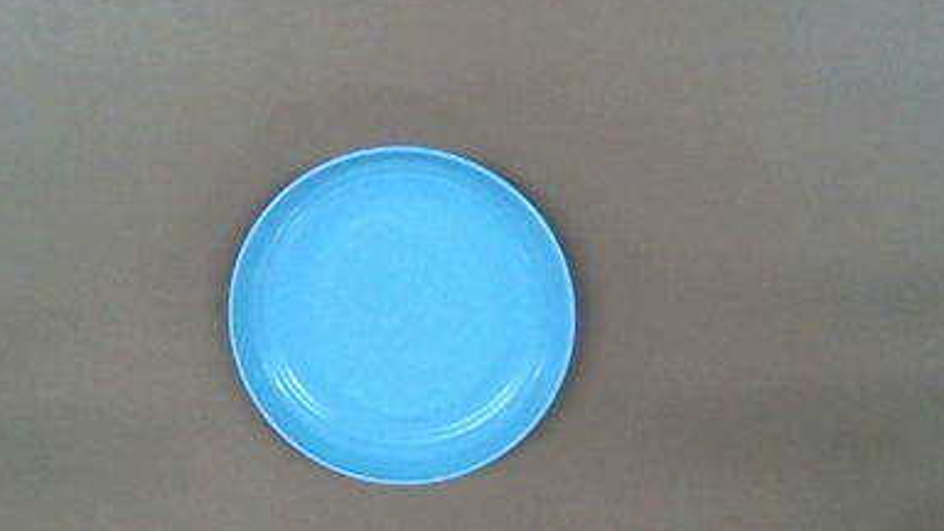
- width (the blue plate) (centimeters): 20.1
